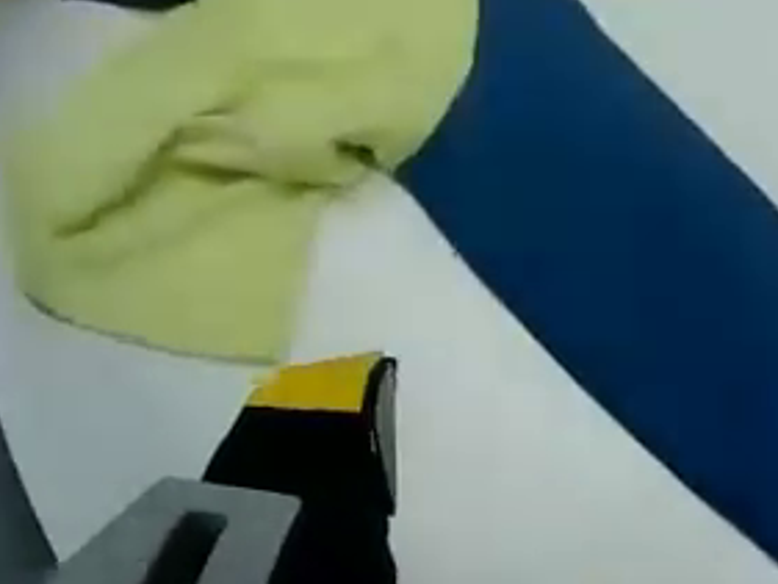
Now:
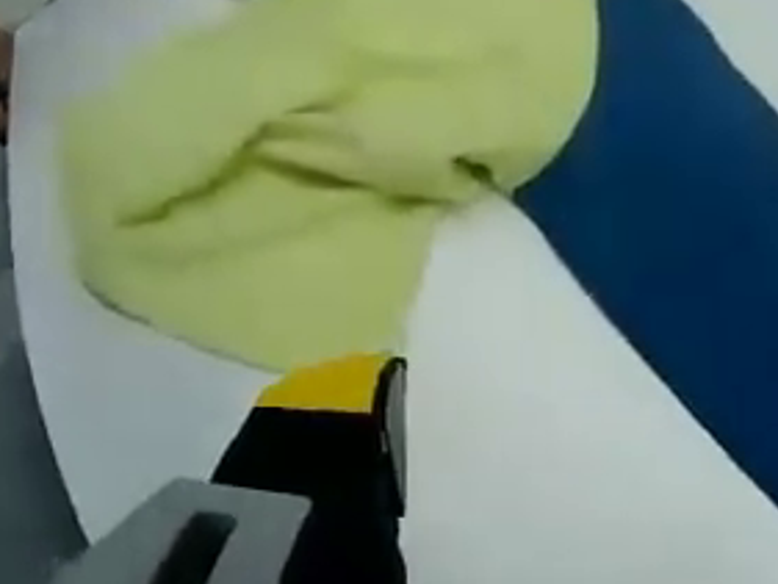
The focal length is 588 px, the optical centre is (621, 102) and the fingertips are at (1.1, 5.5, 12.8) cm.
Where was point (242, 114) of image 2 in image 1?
[157, 123]
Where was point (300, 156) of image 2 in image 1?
[208, 156]
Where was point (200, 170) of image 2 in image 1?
[116, 178]
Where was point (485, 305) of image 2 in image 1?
[371, 279]
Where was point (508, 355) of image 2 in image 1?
[393, 324]
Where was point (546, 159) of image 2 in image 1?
[424, 137]
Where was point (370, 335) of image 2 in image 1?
[272, 316]
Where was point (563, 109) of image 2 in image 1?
[441, 90]
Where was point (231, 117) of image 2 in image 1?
[148, 126]
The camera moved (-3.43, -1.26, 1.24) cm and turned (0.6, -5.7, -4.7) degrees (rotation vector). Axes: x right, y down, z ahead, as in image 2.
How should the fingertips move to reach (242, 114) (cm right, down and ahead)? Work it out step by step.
Match in image 1: (157, 123)
Lens distortion: too large to triangulate
Depth by eye ≈ 26.7 cm
Right of the camera ≈ -20.2 cm
Down from the camera ≈ 0.6 cm
From the fingertips = (right, down, depth) − fingertips = (-20.2, 0.6, 26.7) − (1.1, 5.5, 12.8) = (-21.3, -4.9, 13.9) cm
Between the fingers? no
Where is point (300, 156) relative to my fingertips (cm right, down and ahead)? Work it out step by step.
Match in image 1: (208, 156)
Lens distortion: too large to triangulate
Depth by eye ≈ 26.2 cm
Right of the camera ≈ -16.0 cm
Down from the camera ≈ 2.7 cm
From the fingertips = (right, down, depth) − fingertips = (-16.0, 2.7, 26.2) − (1.1, 5.5, 12.8) = (-17.1, -2.8, 13.4) cm
Between the fingers? no
